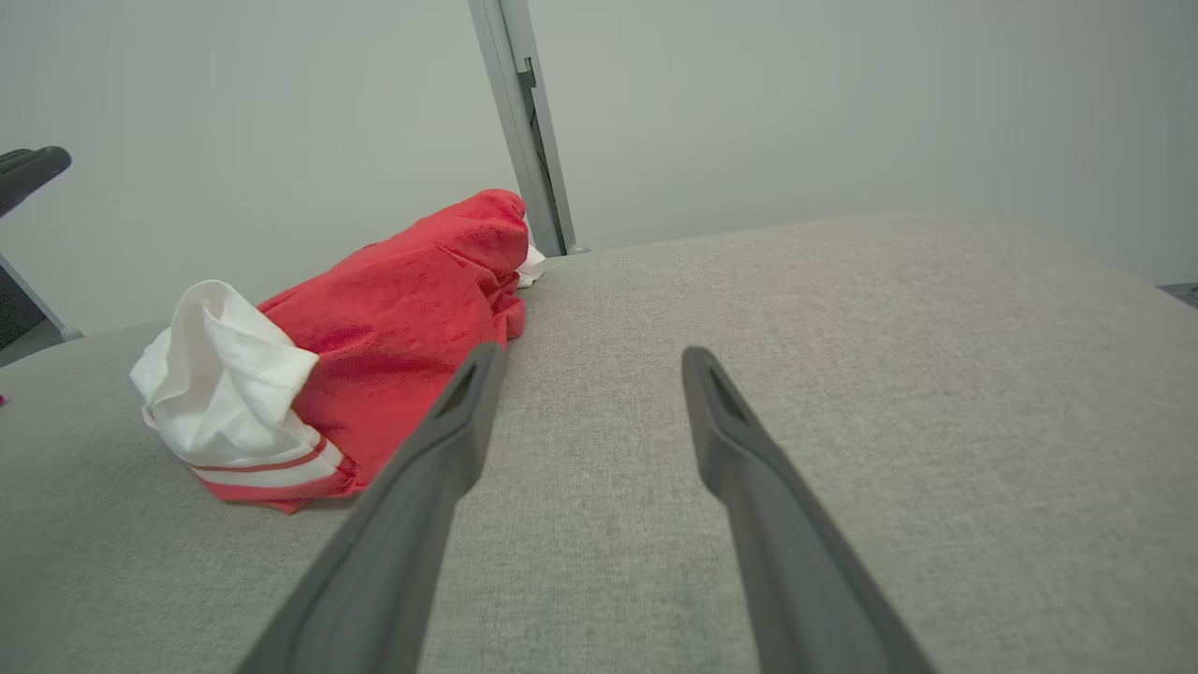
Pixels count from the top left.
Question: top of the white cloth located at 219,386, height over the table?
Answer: 9.3 centimetres

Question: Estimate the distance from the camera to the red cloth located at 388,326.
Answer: 20.7 centimetres

